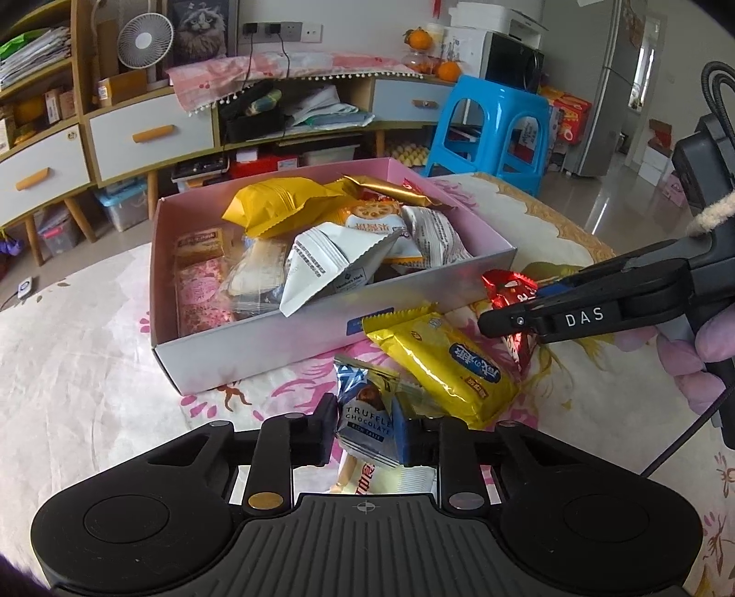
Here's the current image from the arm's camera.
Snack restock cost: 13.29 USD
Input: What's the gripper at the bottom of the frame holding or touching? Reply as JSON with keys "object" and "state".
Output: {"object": "small blue and silver packet labelled truffle chocolate", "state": "between the gripper jaws"}
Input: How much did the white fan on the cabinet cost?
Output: I can't tell what the fan cost from a photo.
Input: Between the pink box @ 257,340 and the yellow packet @ 446,363, how far is it? Answer in centimetres.
Output: 10.1
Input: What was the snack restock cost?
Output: The snack restock cost was 13.29 USD.
Input: Is the surface at 302,246 in front of the blue plastic stool @ 487,129, as seen from the camera? Yes or no?
Output: yes
Input: Could you check which is nearer to the camera, the pink box @ 257,340 or the white packet @ 391,478?
Output: white packet
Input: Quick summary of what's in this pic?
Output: A black gripper reaches for wrapped snacks on a floral-covered table beside an open box full of more packets, with a second arm at the right and cabinets, a fan, a blue stool and a fridge behind.
Input: In this image, is the surface at 287,31 over 60 centimetres away from the camera? Yes or no?
Output: yes
